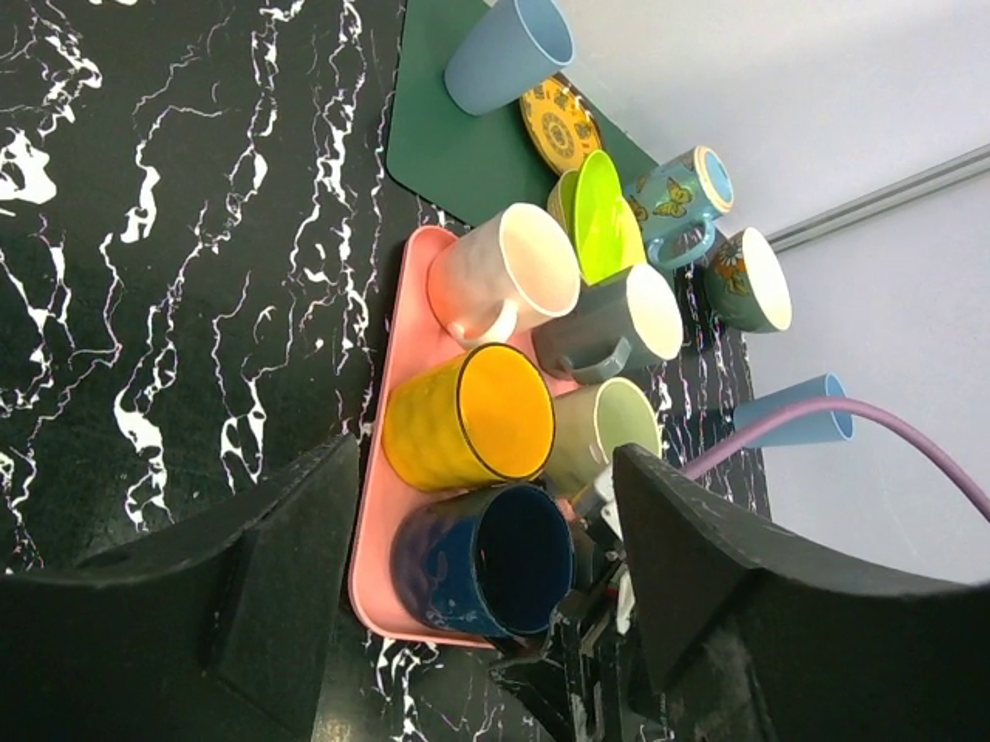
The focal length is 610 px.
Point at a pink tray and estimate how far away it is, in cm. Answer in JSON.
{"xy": [421, 343], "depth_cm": 45.3}
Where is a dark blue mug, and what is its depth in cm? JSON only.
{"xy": [511, 547], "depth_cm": 40.5}
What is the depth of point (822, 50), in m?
0.69
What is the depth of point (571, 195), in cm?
57.5
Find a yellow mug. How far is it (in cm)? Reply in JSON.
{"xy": [469, 441], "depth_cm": 34.5}
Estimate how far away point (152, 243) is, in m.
0.34
